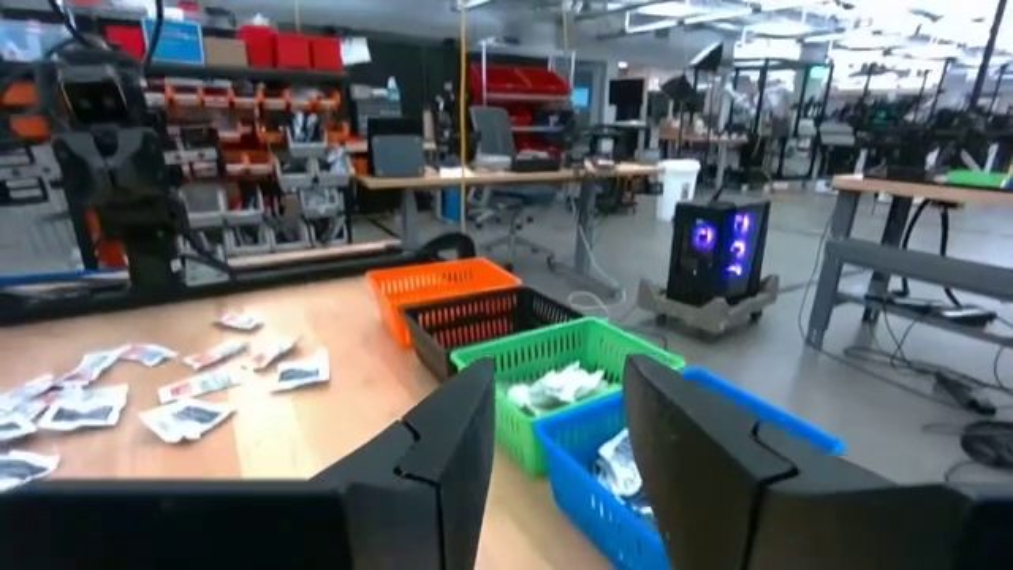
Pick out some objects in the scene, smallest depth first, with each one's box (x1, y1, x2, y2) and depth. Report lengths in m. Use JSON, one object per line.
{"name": "blue plastic basket", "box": [535, 367, 845, 570], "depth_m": 0.328}
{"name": "small white packet", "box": [0, 450, 60, 491], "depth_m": 0.345}
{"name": "small white packet", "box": [0, 413, 36, 443], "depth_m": 0.387}
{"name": "wooden desk", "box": [0, 277, 609, 570], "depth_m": 0.390}
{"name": "small white packet", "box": [139, 399, 234, 443], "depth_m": 0.401}
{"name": "green plastic basket", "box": [451, 317, 685, 477], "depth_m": 0.440}
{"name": "small white packet", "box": [158, 370, 241, 404], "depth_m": 0.464}
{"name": "small white packet", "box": [272, 348, 329, 391], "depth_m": 0.485}
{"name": "small white packet", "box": [119, 344, 179, 367], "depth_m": 0.504}
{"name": "small white packet", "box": [245, 336, 299, 370], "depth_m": 0.515}
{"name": "black plastic basket", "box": [404, 287, 582, 382], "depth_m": 0.523}
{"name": "small white packet", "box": [184, 339, 249, 370], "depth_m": 0.523}
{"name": "small white packet", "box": [215, 310, 264, 332], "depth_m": 0.591}
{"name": "orange plastic basket", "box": [366, 258, 521, 348], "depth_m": 0.614}
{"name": "red storage bin", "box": [237, 25, 277, 68], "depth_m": 1.975}
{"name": "red storage bin", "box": [275, 33, 313, 70], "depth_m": 2.037}
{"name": "red storage bin", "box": [312, 38, 343, 71], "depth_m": 2.101}
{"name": "black computer tower", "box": [666, 200, 769, 306], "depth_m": 2.381}

